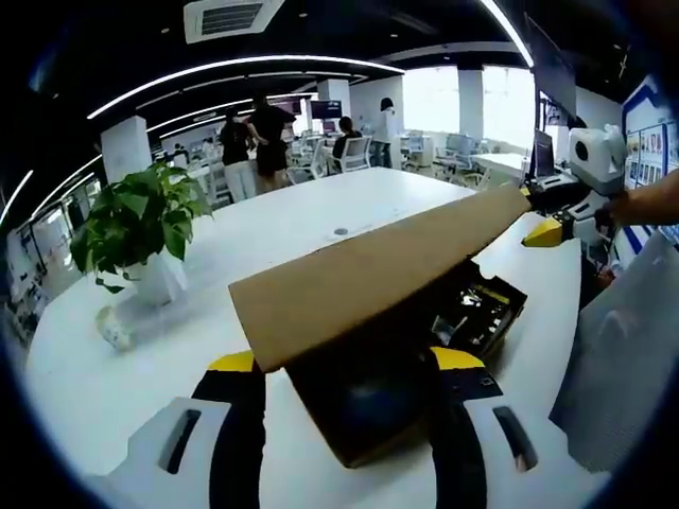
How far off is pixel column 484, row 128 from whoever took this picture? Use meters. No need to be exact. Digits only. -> 3.7
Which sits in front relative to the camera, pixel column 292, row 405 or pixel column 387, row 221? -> pixel column 292, row 405
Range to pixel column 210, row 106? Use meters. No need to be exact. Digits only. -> 4.3
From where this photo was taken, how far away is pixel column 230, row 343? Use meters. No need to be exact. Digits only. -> 0.3
